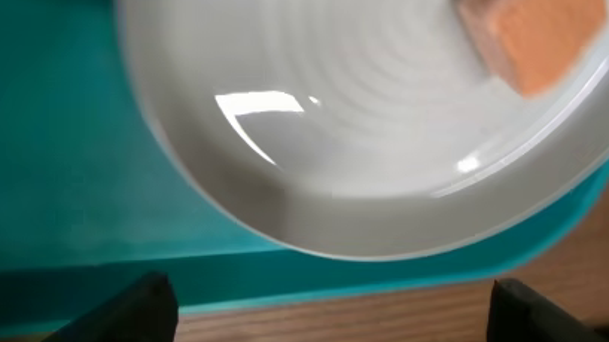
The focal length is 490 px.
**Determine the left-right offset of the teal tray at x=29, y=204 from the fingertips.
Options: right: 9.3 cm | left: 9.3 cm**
left: 9.3 cm

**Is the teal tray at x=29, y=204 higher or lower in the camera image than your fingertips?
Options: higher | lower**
higher

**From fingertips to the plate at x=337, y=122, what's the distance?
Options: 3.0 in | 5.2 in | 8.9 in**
3.0 in

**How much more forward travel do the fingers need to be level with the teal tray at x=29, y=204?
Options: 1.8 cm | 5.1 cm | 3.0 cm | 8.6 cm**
5.1 cm

